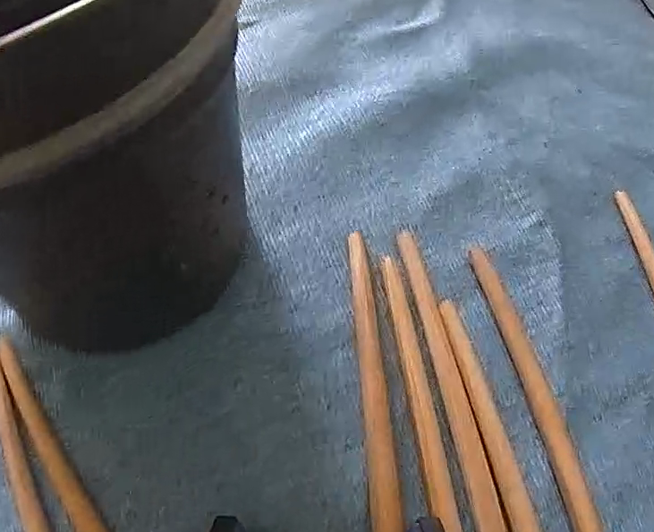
Prompt: Need depth of the blue towel @ [422, 90] from the camera. Roughly is fine. Tell me briefly.
Response: 0.19 m from the camera.

Prompt: Which has the larger depth value, the dark perforated holder @ [20, 90] or pixel [387, 215]? Tell me briefly.
Response: Pixel [387, 215].

Prompt: Pixel [62, 312] closer than 0.06 m to the lens? True or false?
Response: False

Prompt: When you look at this picture and think about how far things are from the camera, which would you say is nearer, pixel [403, 138] or pixel [4, 451]? Answer in a sentence.
Response: The closer one is pixel [4, 451].

Prompt: How far into the scene is pixel [19, 526], counting from the camera? Roughly is fine. Tell me briefly.
Response: About 0.11 m from the camera.

Prompt: What's the z-distance of pixel [534, 356] from the camera? Roughly is fine. Answer in a sentence.
Response: That's 0.14 m.

